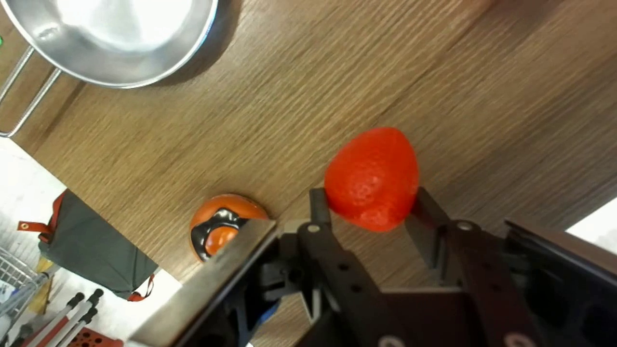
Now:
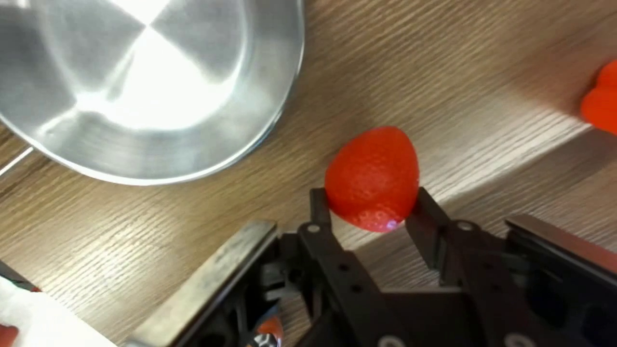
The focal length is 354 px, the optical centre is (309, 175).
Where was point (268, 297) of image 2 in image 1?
on the gripper
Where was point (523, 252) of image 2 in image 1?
on the gripper
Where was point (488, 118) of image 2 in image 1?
out of view
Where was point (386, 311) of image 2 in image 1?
on the gripper
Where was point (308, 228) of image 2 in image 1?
on the gripper
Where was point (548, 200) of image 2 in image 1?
[502, 64]
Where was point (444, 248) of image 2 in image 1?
on the gripper
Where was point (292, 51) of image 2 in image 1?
out of view
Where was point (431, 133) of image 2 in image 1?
[363, 17]
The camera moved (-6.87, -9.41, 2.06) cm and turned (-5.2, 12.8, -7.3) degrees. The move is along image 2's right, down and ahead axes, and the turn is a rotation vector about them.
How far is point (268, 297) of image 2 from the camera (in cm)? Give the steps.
Same point in image 1: it moves with the camera, so can't triangulate
Depth by eye: about 11.7 cm
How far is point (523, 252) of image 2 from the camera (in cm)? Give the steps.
Same point in image 1: it moves with the camera, so can't triangulate
Depth by eye: about 11.8 cm
